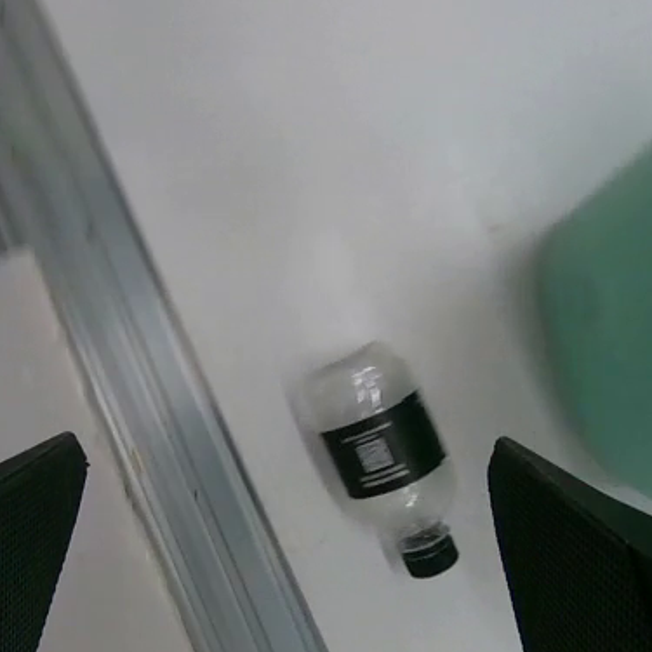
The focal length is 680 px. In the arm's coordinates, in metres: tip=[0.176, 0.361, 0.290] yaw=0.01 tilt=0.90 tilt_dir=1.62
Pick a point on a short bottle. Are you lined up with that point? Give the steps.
Short bottle: pixel (376, 430)
Going straight down, the gripper lands at: (321, 406)
Gap right in the picture ≈ 0.031 m
Gap up in the picture ≈ -0.011 m
Picture right, in the arm's axes = (cos(yaw), sin(yaw)) = (cos(0.01), sin(0.01)) = (1.000, 0.010)
Picture up, in the arm's axes = (-sin(yaw), cos(yaw)) = (-0.010, 1.000)
Move = gap right × picture right + gap up × picture up = 0.031 × (1.000, 0.010) + (-0.011) × (-0.010, 1.000) = (0.031, -0.011) m
Goal = tip + move = (0.176, 0.361) + (0.031, -0.011) = (0.207, 0.350) m
Length of the move = √(0.031² + (-0.011)²) = 0.033 m
Lined up (within 0.02 m)? 0.033 ≥ 0.02, so no
